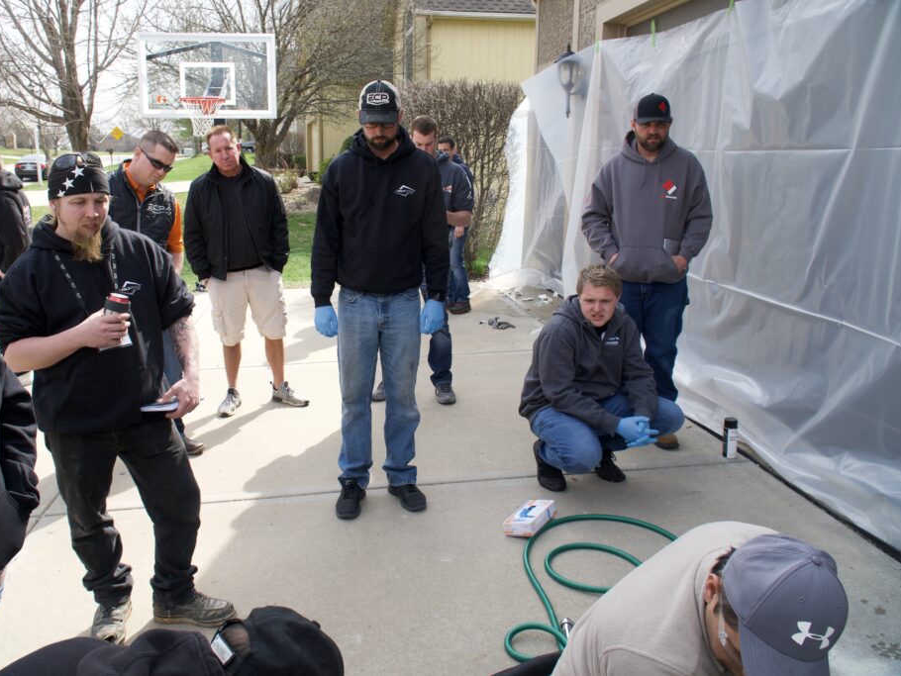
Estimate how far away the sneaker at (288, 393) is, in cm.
504.8
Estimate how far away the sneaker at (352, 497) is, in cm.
350.2
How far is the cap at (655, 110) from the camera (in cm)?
354.9
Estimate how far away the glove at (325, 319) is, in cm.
330.9
